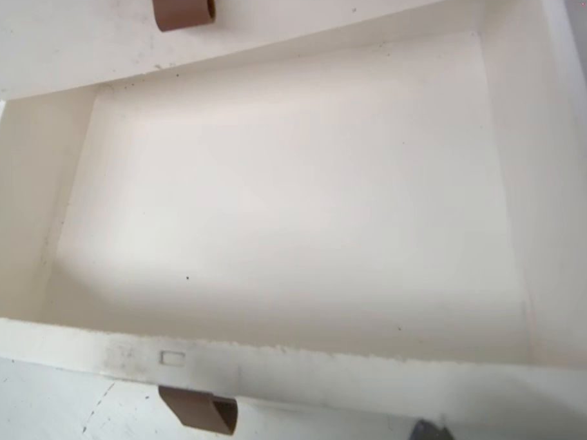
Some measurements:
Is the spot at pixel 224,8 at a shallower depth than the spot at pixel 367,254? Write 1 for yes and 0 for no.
1

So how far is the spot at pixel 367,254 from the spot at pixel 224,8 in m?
0.119

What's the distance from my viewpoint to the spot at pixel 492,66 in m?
0.229

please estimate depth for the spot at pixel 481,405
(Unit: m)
0.127

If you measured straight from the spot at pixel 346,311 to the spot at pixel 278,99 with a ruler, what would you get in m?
0.113

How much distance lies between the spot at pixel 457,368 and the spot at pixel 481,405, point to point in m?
0.009

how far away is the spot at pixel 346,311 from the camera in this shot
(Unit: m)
0.208

